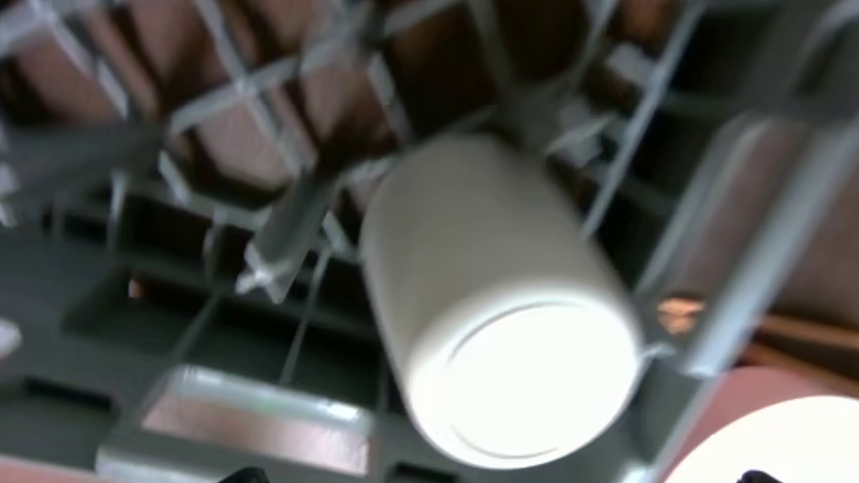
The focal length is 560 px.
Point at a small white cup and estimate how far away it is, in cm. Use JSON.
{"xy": [504, 313], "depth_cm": 12.0}
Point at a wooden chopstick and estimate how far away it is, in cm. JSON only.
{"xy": [803, 330], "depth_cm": 26.1}
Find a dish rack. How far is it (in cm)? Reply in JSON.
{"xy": [157, 313], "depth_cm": 19.5}
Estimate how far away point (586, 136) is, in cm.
19.7
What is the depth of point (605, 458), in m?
0.16
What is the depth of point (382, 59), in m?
0.18
